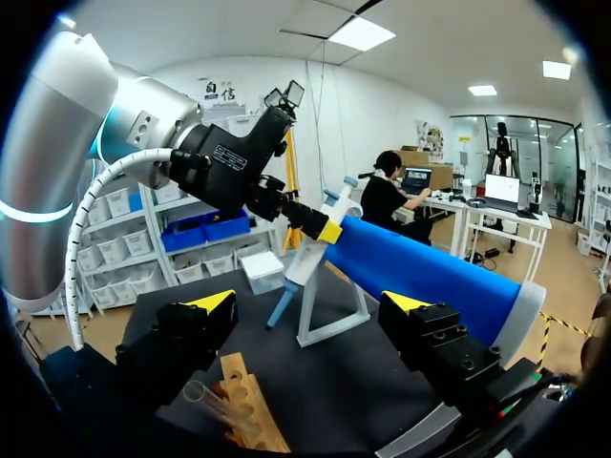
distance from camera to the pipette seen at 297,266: 23.9 centimetres
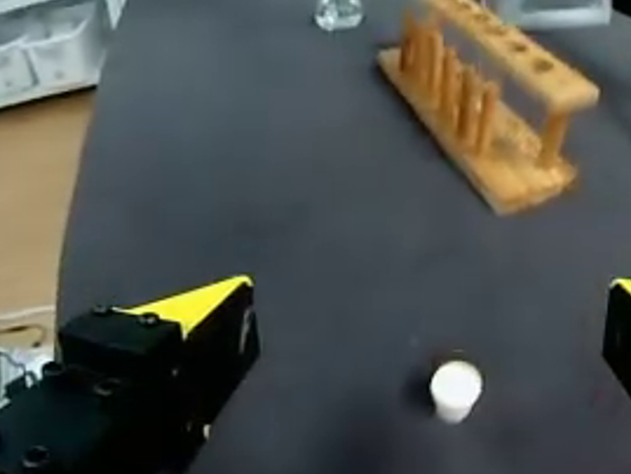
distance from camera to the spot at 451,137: 35.7 centimetres
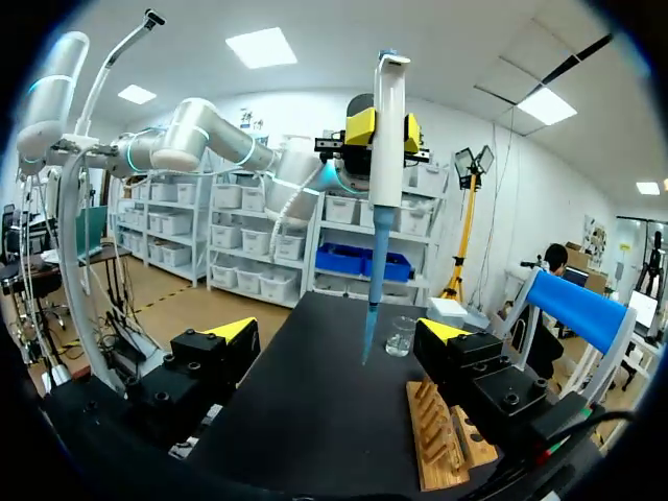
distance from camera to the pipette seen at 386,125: 14.3 centimetres
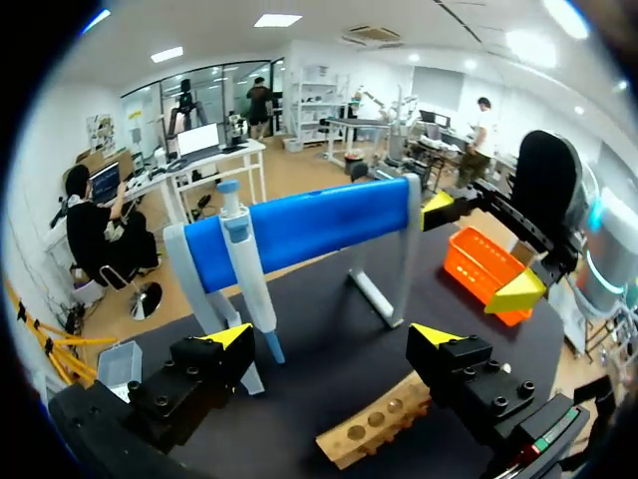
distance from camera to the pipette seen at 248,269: 16.1 centimetres
